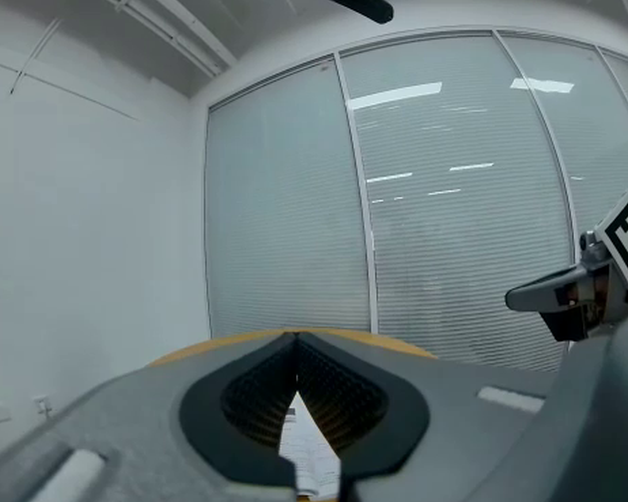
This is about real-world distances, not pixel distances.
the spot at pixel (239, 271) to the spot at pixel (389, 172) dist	1.05 m
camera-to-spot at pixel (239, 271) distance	1.26 m
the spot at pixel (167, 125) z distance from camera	1.27 m
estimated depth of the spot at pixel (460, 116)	0.84 m
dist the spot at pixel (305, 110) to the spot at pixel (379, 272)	1.06 m
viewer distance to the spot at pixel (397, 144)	0.95 m
